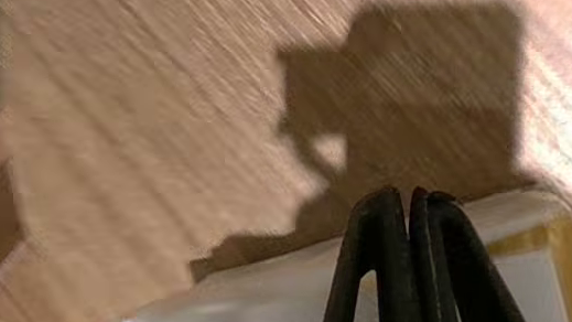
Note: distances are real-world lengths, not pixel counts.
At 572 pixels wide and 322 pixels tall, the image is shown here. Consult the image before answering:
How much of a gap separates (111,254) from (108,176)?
2.3cm

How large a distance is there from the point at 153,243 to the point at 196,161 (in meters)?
0.027

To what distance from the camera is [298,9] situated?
20.1 cm

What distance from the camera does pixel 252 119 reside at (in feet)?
0.664

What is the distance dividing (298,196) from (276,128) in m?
0.020

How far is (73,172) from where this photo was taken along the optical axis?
21.8 cm

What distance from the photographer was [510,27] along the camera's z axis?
0.182m

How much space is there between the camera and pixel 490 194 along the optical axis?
18.2 cm

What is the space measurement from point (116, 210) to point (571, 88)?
13.1cm

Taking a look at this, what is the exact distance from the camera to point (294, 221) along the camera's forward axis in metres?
0.197

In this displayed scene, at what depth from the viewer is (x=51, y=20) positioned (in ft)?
0.722

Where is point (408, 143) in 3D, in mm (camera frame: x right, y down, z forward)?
(33, -4, 190)

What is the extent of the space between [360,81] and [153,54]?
0.200ft

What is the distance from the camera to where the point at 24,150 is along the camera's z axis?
0.222 m

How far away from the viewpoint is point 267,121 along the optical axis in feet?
0.660

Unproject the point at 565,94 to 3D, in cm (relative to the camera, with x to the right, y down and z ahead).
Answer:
(7.0, -1.6, 17.7)

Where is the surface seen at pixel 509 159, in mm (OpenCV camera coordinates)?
(58, 0, 181)

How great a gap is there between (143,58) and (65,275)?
0.070m
